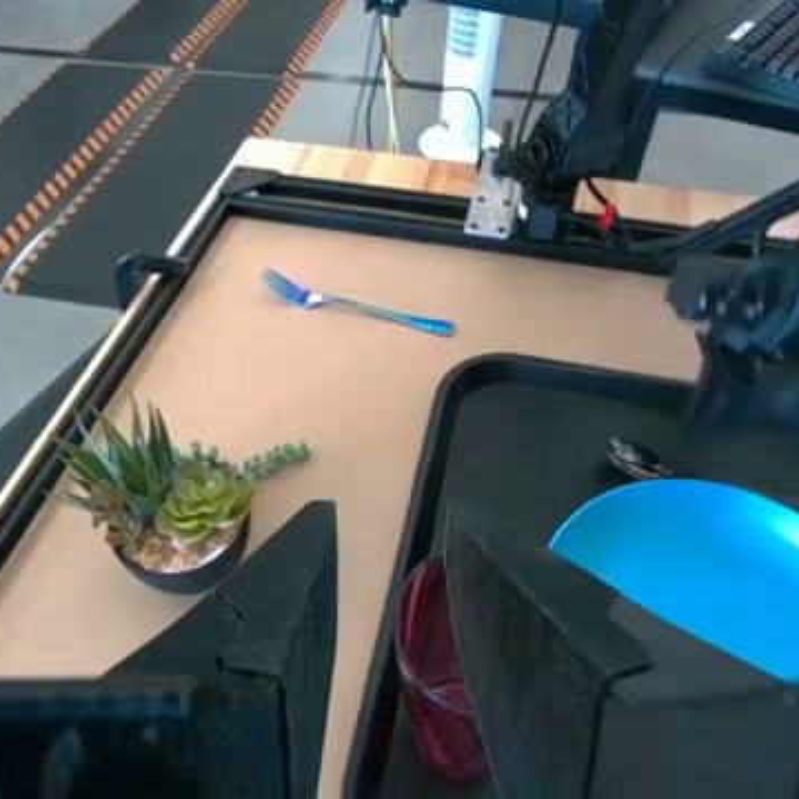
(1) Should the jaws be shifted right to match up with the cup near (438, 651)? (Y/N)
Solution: Y
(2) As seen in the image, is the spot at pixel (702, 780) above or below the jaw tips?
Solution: Below
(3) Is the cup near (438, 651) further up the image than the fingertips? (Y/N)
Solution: N
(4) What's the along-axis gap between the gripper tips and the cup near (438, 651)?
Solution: Approx. 31.8 centimetres
